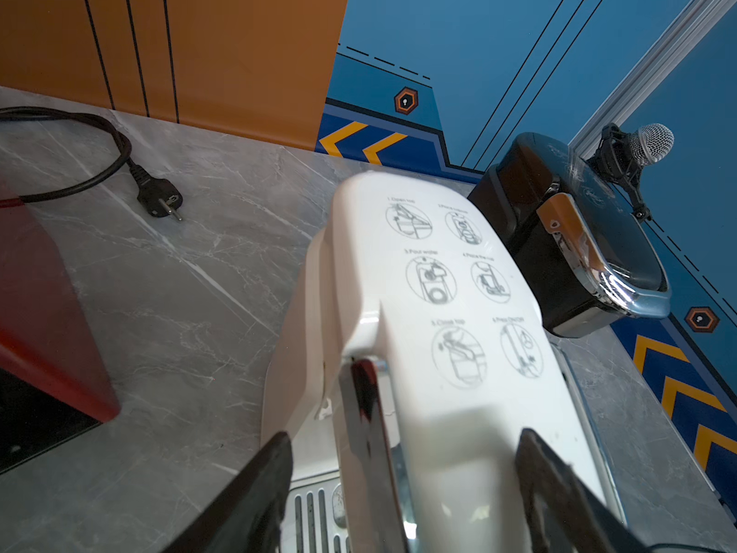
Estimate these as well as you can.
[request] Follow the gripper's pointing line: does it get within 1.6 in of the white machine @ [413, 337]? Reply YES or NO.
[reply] YES.
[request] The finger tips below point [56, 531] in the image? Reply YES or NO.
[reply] NO.
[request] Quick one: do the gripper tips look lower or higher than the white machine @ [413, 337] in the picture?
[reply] The gripper tips are lower in the picture.
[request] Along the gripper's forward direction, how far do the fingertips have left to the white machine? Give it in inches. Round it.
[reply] Around 1 in forward.
